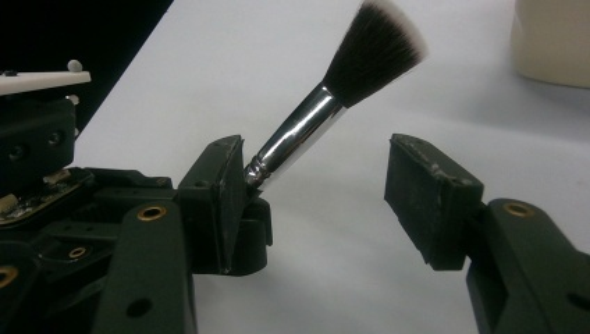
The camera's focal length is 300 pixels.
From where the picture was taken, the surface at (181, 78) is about 35 centimeters away.
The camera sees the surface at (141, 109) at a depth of 36 centimeters.
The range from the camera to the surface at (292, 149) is 11 centimeters.
